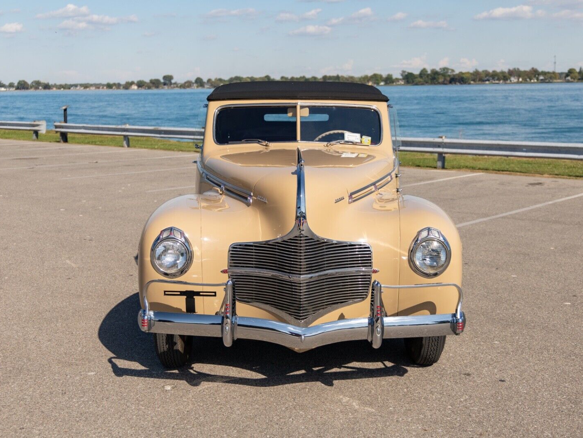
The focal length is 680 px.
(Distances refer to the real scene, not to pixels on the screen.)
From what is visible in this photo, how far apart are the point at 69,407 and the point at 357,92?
11.3 feet

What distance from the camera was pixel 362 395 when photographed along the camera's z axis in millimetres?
4004

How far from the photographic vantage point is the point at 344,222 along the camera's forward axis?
4110mm

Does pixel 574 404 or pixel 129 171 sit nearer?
pixel 574 404

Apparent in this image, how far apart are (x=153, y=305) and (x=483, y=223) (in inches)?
239

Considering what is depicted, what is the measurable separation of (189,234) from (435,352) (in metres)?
1.75

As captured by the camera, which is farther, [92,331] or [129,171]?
[129,171]

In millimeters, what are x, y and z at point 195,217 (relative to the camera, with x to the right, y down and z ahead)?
(-596, -9, 4221)

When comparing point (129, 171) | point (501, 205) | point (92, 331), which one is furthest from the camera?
point (129, 171)

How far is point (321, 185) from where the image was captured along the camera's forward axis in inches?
168

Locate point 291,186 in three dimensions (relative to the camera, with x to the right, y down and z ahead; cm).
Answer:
(0, -20, 420)

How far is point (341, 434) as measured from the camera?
3507mm

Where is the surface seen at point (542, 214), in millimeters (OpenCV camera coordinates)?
(3645, -69, 9753)

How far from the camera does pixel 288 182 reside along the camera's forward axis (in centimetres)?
425

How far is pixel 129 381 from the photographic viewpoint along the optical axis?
13.8 feet

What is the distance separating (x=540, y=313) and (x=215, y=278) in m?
2.84

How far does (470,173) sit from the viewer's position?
1476 cm

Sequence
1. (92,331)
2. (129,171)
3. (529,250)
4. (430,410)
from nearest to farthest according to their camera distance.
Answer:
(430,410), (92,331), (529,250), (129,171)

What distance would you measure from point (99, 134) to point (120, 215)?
15.4 m

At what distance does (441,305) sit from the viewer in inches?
161

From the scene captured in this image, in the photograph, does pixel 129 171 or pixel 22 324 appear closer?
pixel 22 324

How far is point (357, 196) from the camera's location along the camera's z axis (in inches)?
175

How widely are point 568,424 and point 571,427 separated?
3 cm
